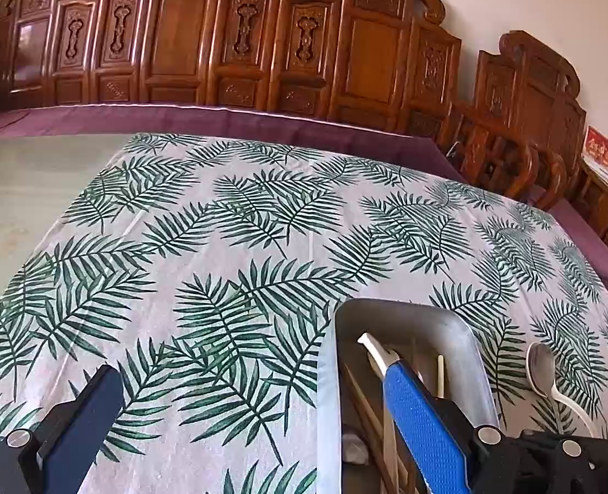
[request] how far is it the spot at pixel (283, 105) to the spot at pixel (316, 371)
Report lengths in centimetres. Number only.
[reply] 108.2
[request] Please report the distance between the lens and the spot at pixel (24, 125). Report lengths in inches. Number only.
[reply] 32.9
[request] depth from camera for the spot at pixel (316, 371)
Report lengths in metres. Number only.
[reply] 0.253
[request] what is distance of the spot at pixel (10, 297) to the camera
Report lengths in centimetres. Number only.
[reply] 22.9
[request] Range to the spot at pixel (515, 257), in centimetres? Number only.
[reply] 47.2
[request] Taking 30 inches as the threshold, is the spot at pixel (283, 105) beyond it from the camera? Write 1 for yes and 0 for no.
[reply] 1
